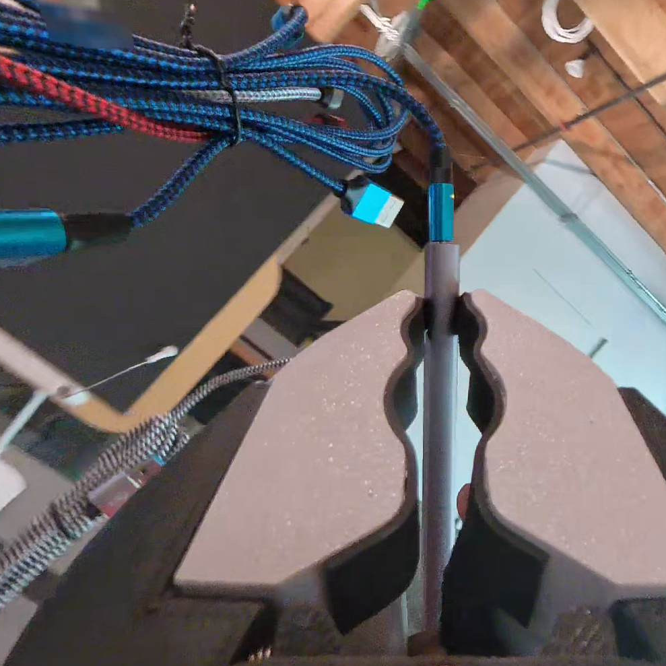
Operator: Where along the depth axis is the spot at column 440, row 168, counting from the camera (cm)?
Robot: 13.2 cm
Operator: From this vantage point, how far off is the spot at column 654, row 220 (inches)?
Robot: 164.2 in
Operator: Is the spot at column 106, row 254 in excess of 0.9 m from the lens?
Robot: nope
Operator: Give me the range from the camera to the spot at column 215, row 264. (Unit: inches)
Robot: 23.1 in
